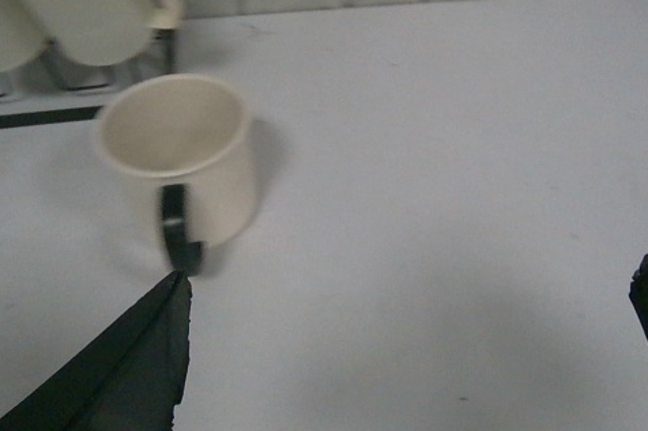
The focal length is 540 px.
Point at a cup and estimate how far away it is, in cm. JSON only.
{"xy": [172, 132], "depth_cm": 39.5}
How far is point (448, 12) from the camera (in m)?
0.60
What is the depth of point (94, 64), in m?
0.42
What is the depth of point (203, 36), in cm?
55.2
